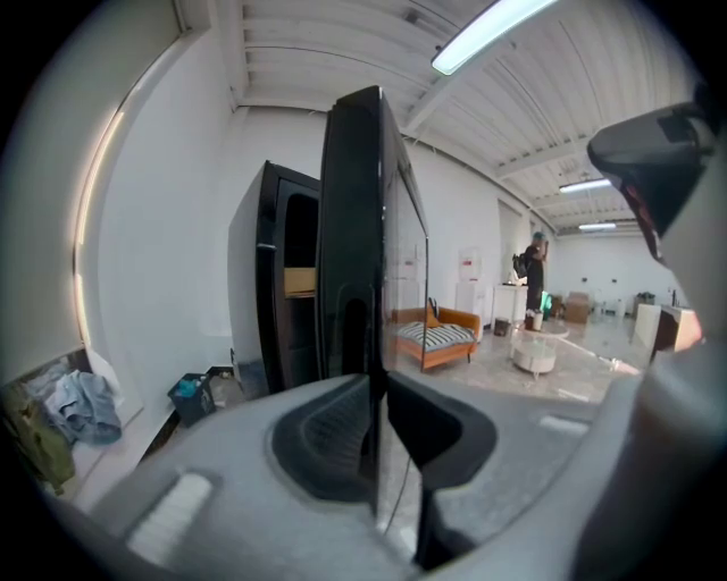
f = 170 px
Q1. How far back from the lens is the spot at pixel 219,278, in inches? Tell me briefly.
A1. Looking through the camera, the spot at pixel 219,278 is about 47.0 in away.

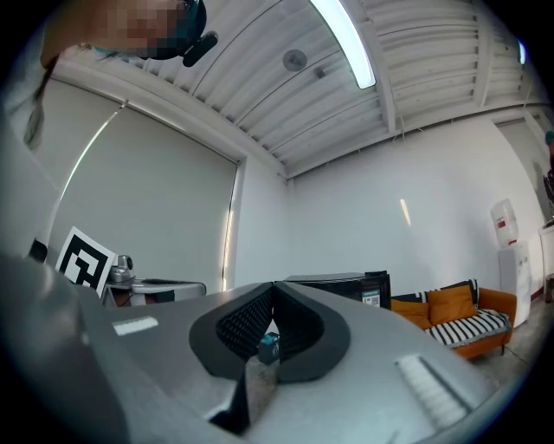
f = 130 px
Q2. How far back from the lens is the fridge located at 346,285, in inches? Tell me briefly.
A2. Looking through the camera, the fridge located at 346,285 is about 14.4 in away.

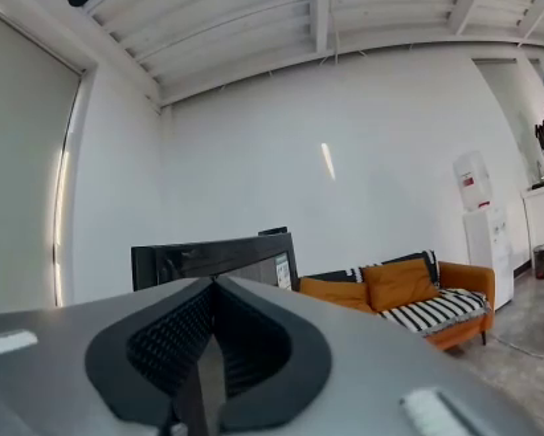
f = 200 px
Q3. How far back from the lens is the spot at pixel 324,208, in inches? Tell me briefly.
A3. Looking through the camera, the spot at pixel 324,208 is about 67.9 in away.

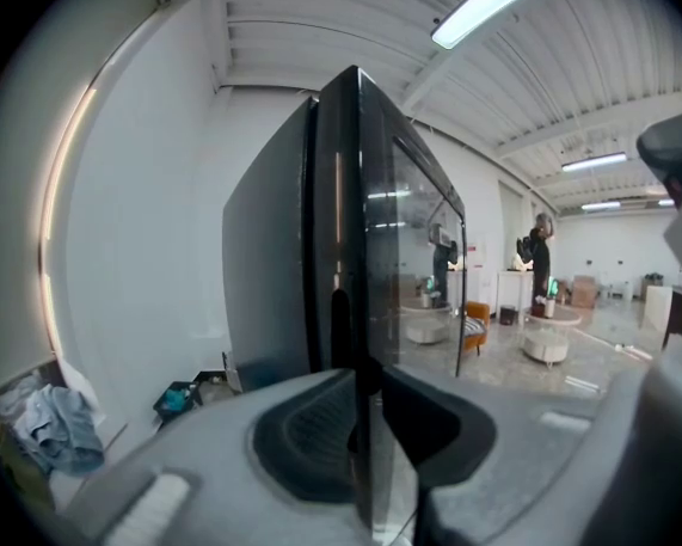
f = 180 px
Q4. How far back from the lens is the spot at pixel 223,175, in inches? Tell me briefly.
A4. Looking through the camera, the spot at pixel 223,175 is about 50.3 in away.

